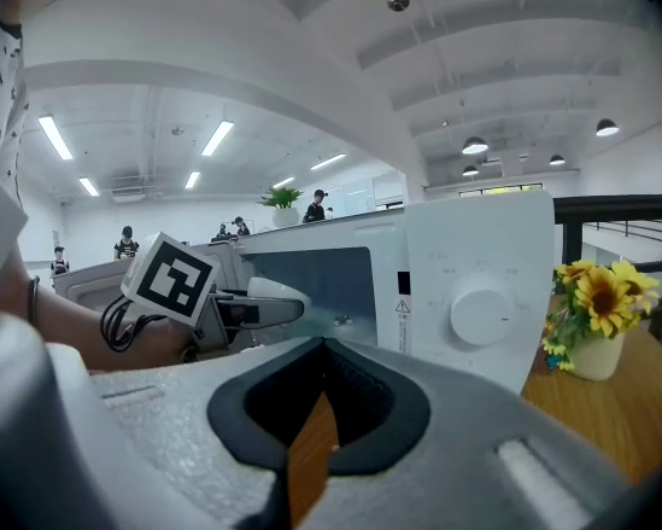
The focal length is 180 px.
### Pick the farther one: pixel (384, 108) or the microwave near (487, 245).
Pixel (384, 108)

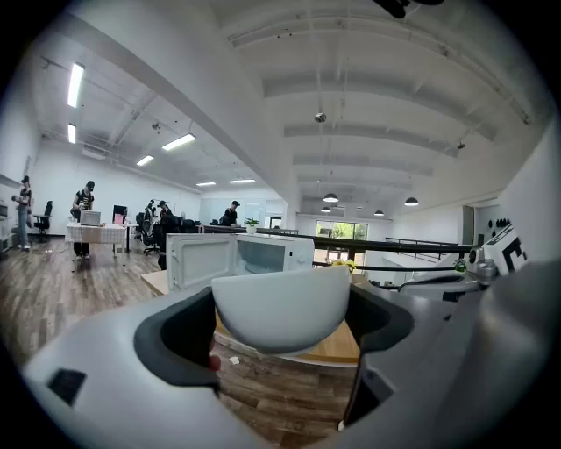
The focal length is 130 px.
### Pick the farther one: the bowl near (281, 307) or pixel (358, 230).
Pixel (358, 230)

